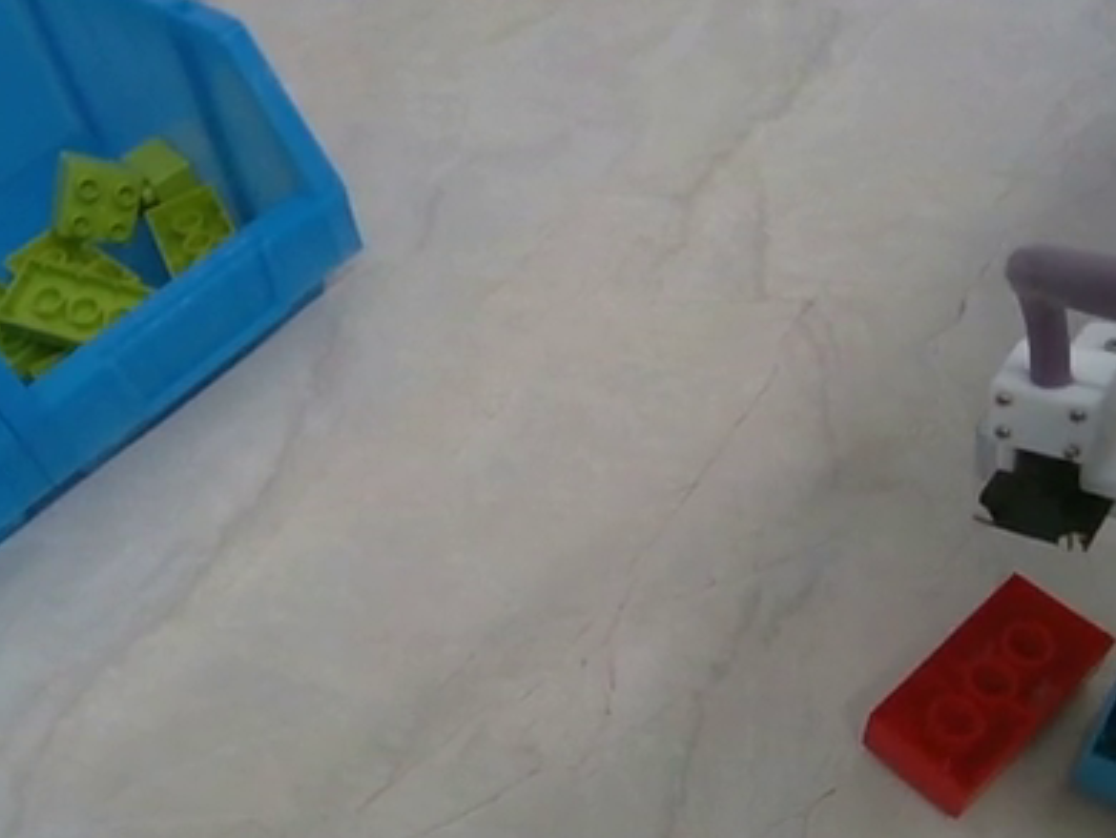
What does the red lego measure lengthwise?
Roughly 6.7cm.

